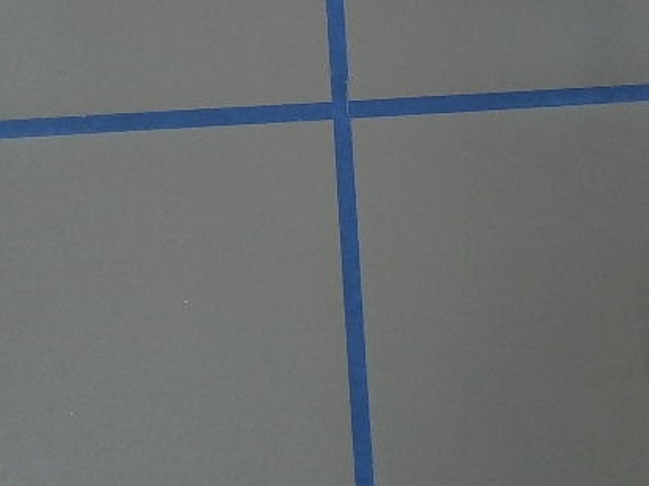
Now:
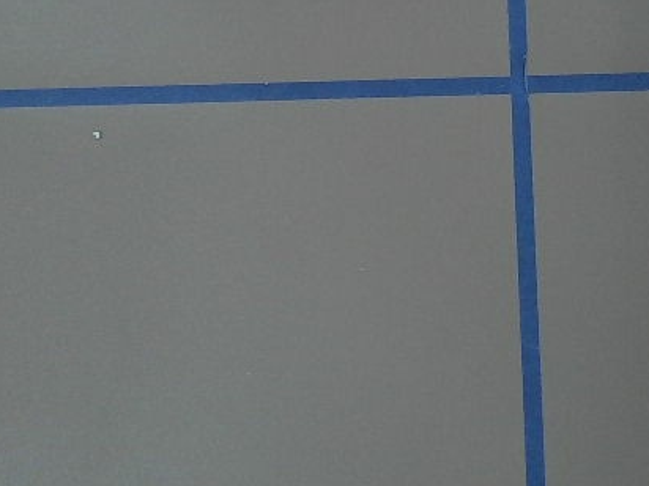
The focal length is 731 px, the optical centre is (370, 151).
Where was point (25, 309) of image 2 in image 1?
out of view
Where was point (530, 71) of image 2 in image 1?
[351, 96]
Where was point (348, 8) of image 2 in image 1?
[168, 38]
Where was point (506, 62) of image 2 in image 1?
[327, 88]
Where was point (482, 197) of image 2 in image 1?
[307, 222]
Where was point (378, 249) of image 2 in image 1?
[204, 279]
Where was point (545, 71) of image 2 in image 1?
[366, 96]
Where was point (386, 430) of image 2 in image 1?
[216, 460]
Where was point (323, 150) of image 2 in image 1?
[145, 181]
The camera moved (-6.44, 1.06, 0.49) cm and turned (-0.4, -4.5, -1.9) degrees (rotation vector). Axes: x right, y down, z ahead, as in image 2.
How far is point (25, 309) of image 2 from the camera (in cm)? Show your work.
Match in image 1: out of view, so can't triangulate
Depth ≈ 39.1 cm
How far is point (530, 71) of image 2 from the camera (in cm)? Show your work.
Match in image 1: (351, 96)
Lens distortion: small
Without the rotation = (351, 96) rotated by (0.4, 4.5, 1.9) degrees = (410, 91)
Shift in x = 410 − 530 = -120 px
Pixels from centre = 410 − 370 = 40 px
Depth = (focal length × move right − pixels from centre × move ahead) ÷ shift = (731 × (-6.44) − 40 × 0.49) ÷ (-120) = (-4707.64 − 19.6) ÷ (-120) = -4727.24 ÷ (-120) = 39.4 cm
